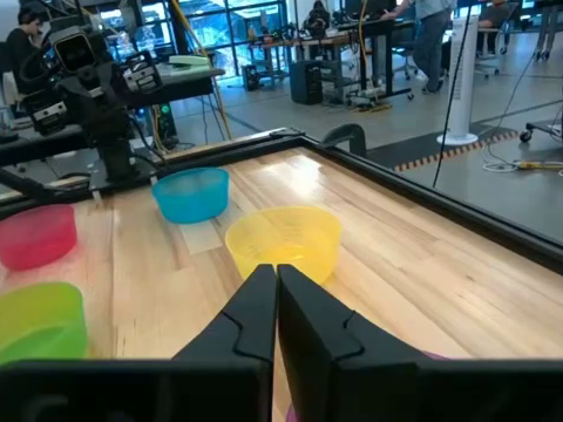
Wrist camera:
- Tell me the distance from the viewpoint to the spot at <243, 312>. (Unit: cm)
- around 7.4 cm
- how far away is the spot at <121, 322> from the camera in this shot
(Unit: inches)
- around 13.9 in
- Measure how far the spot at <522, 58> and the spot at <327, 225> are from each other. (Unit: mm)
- around 5469 mm
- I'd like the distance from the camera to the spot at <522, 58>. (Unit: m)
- around 4.760 m
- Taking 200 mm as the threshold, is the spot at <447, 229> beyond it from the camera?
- yep
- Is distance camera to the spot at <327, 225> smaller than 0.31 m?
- nope
